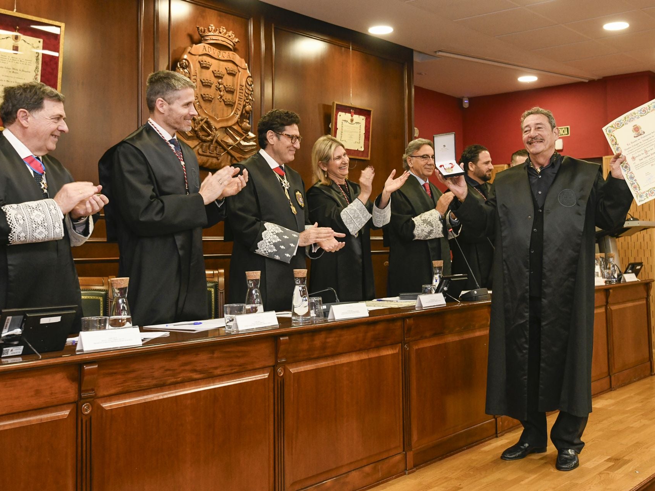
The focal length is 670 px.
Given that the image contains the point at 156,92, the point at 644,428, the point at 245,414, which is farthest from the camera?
the point at 644,428

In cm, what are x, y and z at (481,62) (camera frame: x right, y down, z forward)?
(151, -179, 657)

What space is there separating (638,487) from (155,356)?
1989 millimetres

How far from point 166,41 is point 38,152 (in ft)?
6.81

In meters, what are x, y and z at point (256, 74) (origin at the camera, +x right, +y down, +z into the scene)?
(-0.51, -1.23, 4.87)

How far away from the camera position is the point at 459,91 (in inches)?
315

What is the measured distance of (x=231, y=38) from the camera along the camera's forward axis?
464 centimetres

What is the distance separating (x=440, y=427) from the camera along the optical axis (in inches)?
122

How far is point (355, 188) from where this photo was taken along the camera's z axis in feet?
13.4

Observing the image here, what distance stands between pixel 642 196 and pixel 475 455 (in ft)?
4.62

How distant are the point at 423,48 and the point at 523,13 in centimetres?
119

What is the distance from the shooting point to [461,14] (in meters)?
5.17

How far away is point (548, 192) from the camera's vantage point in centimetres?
299

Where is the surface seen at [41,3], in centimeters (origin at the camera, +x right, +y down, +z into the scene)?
(-158, -134, 376)

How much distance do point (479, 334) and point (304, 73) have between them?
8.97 feet

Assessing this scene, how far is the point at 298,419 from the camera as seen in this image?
95.2 inches

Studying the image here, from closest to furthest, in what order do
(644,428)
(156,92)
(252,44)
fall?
(156,92) < (644,428) < (252,44)

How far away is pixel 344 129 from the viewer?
5514 mm

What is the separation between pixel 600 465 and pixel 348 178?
3.39 metres

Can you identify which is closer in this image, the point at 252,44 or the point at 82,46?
the point at 82,46

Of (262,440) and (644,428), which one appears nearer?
(262,440)

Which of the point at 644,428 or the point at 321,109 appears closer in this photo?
the point at 644,428

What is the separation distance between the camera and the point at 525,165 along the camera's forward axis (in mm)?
3160
